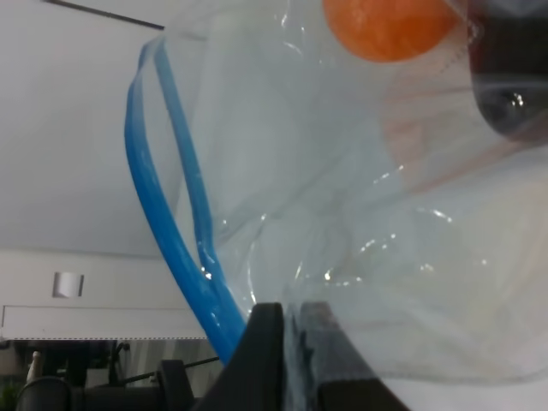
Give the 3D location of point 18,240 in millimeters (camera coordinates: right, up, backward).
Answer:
(-478, -60, -983)

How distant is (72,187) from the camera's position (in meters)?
0.952

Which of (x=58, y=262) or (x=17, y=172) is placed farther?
(x=58, y=262)

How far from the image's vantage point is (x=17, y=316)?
159.5 centimetres

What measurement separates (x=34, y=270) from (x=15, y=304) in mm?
137

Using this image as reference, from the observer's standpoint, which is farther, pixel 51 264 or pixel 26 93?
pixel 51 264

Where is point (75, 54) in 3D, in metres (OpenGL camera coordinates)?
(-0.313, 0.246, -0.831)

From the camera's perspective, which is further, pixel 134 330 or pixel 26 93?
pixel 134 330

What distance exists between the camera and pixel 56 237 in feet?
3.293

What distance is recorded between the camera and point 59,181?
36.93 inches

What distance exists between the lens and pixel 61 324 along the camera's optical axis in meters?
1.661

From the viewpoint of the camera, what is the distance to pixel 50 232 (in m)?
0.993

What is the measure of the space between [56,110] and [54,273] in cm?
83.7

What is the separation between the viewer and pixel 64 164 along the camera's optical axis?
0.924m

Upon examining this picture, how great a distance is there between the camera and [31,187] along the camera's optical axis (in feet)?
3.051

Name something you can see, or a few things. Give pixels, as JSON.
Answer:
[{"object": "blue strip", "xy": [163, 215]}]

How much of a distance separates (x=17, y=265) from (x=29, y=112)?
2.630 feet

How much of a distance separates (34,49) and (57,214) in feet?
1.013
